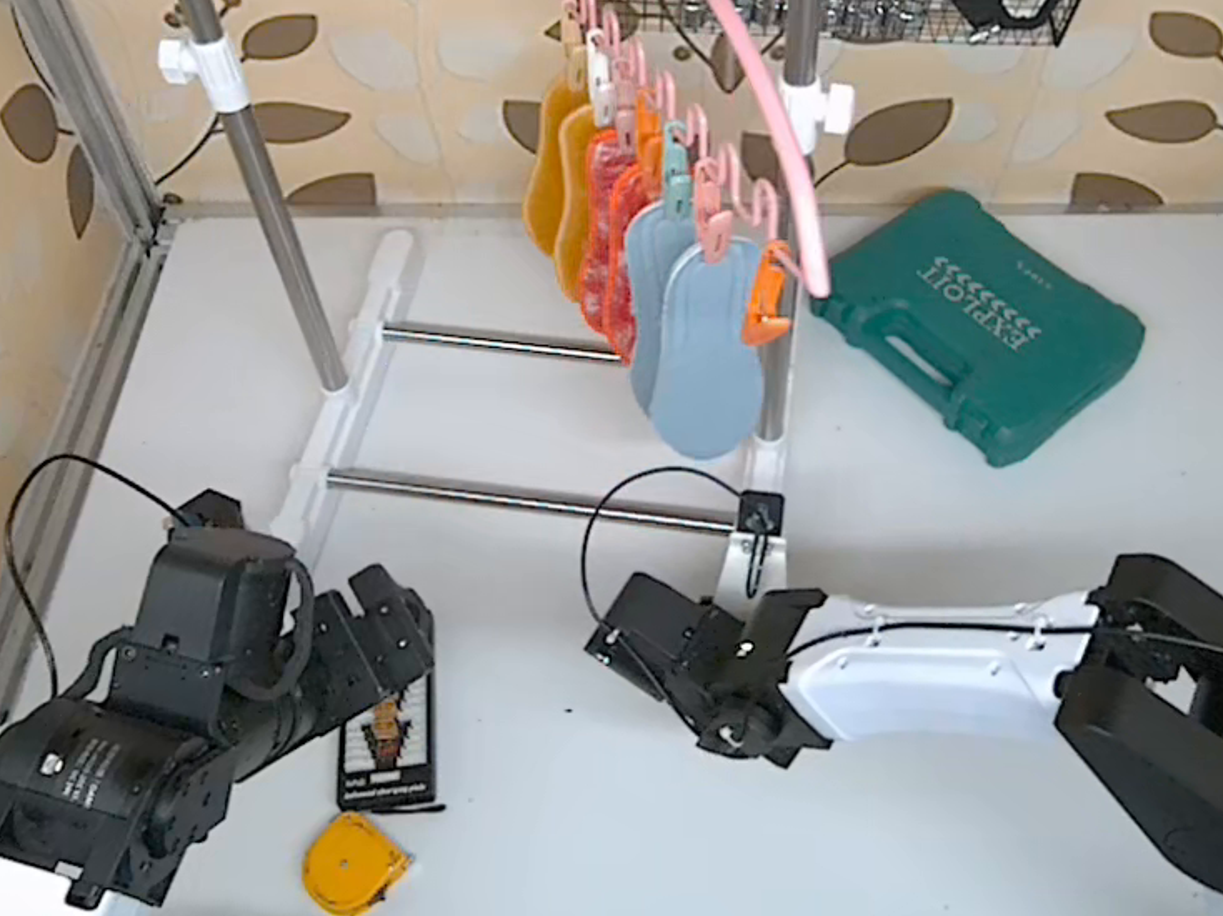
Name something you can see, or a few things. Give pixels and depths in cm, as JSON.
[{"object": "yellow tape measure", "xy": [349, 868], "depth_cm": 82.4}]
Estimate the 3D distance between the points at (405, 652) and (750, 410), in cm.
32.1
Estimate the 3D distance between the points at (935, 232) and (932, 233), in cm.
0.4
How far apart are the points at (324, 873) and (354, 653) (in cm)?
26.6
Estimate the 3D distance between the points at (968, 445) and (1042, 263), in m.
0.202
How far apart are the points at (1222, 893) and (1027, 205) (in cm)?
84.1
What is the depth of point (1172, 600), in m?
0.527
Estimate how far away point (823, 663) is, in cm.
62.9
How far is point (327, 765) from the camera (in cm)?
87.3
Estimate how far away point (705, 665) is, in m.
0.717
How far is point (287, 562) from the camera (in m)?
0.574
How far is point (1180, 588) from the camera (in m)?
0.527
